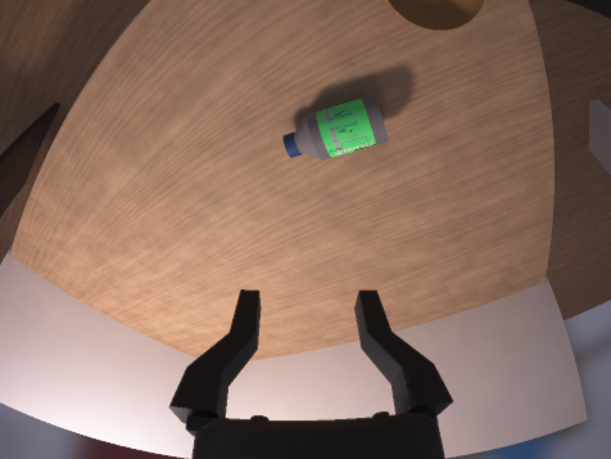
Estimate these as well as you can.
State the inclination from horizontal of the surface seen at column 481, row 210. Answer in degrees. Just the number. 0
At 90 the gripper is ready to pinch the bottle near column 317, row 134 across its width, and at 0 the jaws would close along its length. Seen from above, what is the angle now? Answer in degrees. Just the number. 24
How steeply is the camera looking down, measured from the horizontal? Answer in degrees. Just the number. 42
